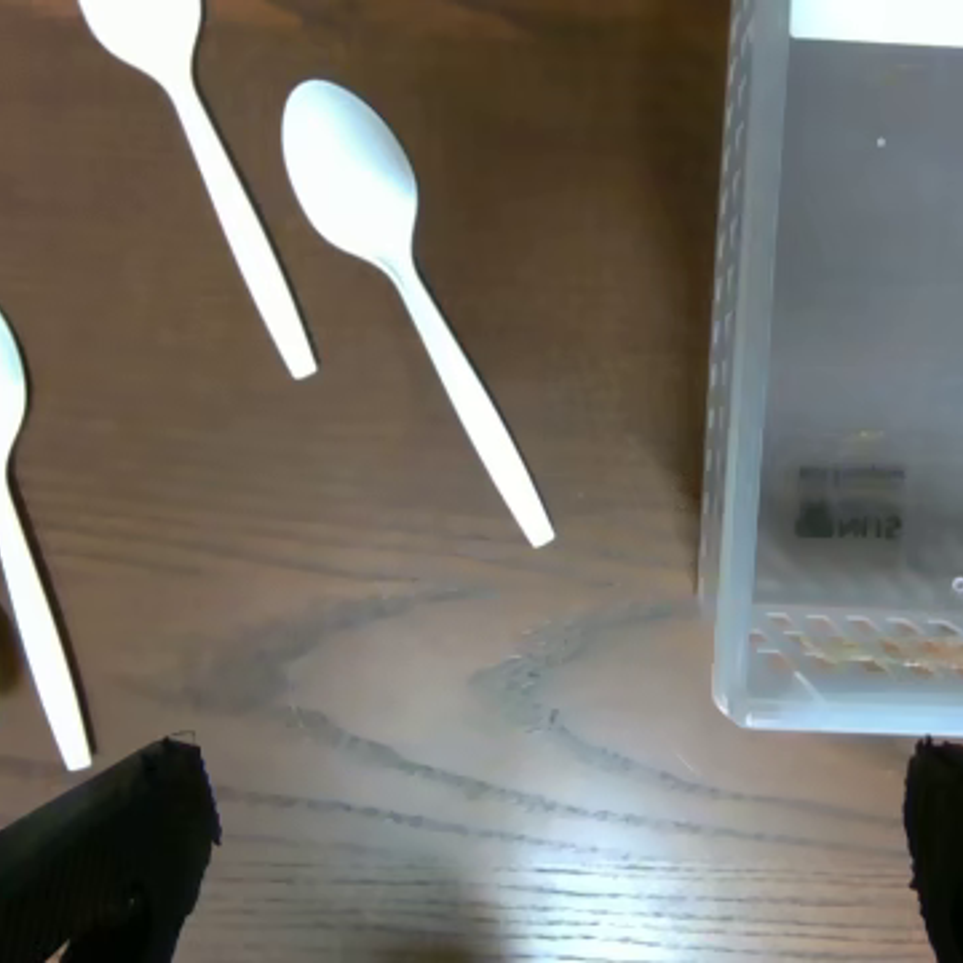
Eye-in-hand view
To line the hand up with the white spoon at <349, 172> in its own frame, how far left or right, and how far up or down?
The alignment correction needed for the white spoon at <349, 172> in gripper coordinates is 0.065 m left and 0.039 m up.

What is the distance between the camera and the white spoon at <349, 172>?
The camera is 0.280 m from the white spoon at <349, 172>.

